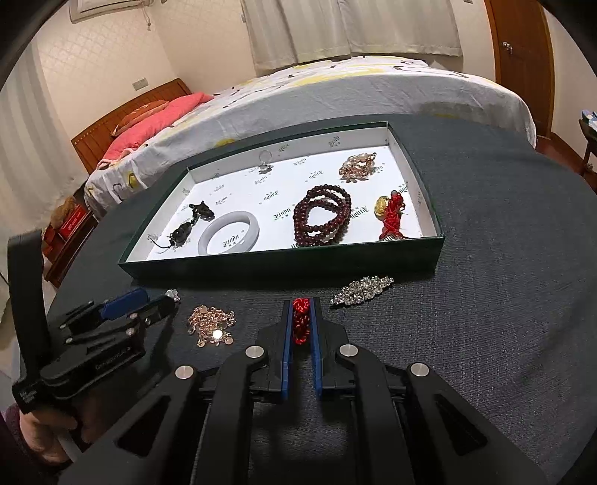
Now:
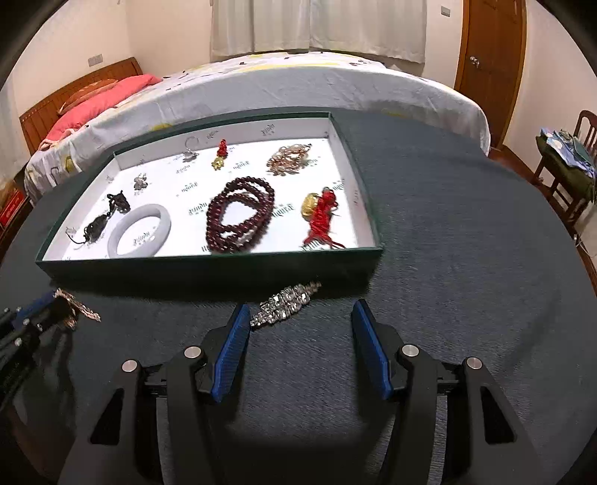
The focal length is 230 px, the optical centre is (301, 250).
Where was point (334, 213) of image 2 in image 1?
[402, 212]
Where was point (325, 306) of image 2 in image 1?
[399, 288]
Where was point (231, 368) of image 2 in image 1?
on the gripper
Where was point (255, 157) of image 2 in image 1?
[327, 167]
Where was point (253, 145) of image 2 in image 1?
[323, 156]
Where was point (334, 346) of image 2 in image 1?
[406, 320]
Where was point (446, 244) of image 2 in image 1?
[496, 235]
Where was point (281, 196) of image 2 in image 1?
[354, 199]
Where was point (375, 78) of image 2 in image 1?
[419, 81]
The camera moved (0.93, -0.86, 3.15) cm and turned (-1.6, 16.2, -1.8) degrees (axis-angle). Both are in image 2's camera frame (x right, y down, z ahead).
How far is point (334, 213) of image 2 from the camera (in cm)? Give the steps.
Match in image 1: (402, 212)
Lens distortion: too large to triangulate
Depth ≈ 17.3 cm
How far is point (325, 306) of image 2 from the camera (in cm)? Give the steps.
Match in image 1: (399, 288)
Lens distortion: too large to triangulate
Depth ≈ 12.8 cm
